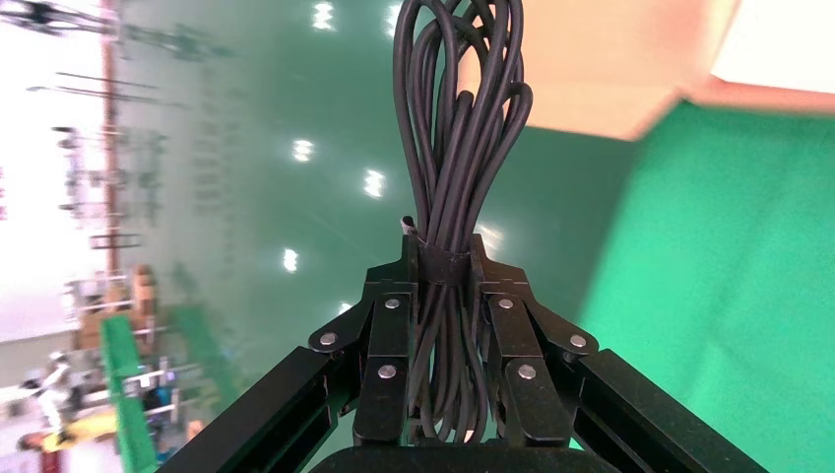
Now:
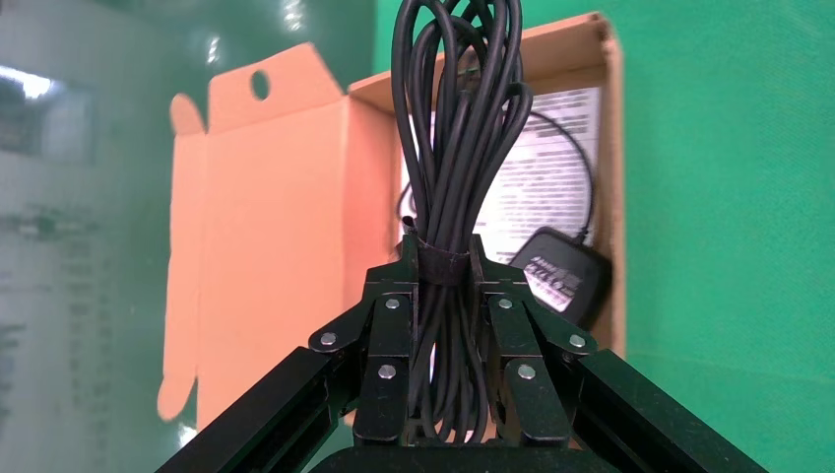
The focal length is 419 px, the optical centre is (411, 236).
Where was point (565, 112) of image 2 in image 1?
out of view
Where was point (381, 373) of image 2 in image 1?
on the gripper
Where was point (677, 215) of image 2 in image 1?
out of view
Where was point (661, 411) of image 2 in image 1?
on the gripper
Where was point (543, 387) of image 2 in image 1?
on the gripper
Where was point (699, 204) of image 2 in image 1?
out of view
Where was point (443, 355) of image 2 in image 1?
moved
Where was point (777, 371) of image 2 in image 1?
out of view
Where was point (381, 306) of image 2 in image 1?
on the gripper
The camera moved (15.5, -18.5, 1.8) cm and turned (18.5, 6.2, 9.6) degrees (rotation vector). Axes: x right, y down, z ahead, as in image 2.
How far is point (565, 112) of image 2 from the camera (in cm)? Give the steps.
Match in image 1: out of view, so can't triangulate
Depth ≈ 25.4 cm
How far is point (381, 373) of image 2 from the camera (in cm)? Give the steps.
Match in image 1: it moves with the camera, so can't triangulate
Depth ≈ 9.3 cm
